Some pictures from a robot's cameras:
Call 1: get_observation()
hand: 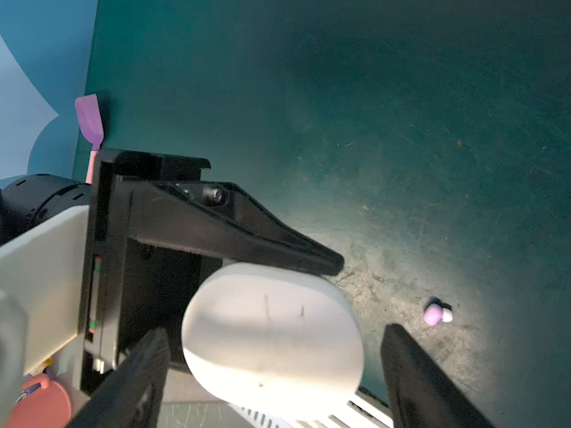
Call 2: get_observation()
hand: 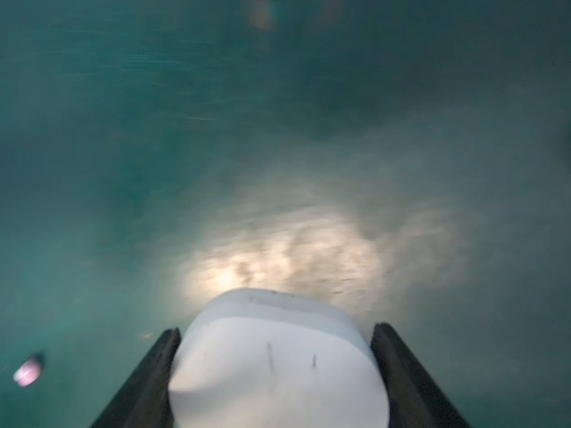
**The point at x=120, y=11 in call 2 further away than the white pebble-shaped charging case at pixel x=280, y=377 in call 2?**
Yes.

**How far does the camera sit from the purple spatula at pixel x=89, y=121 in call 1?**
539 mm.

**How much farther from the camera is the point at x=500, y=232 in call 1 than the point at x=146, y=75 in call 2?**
118 mm.

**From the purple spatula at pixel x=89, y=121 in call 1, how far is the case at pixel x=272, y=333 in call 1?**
609 mm.

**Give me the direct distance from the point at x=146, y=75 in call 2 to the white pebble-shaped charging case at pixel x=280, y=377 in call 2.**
196 mm.

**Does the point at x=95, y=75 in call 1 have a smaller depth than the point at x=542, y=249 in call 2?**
No.

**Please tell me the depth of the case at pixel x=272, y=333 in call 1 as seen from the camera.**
102 mm.

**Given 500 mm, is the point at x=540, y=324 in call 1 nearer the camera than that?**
Yes.

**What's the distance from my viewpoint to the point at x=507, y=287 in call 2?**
200 mm.

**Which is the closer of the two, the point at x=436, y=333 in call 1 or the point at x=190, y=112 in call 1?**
The point at x=436, y=333 in call 1.

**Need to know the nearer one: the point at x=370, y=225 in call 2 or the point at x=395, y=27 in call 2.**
The point at x=395, y=27 in call 2.

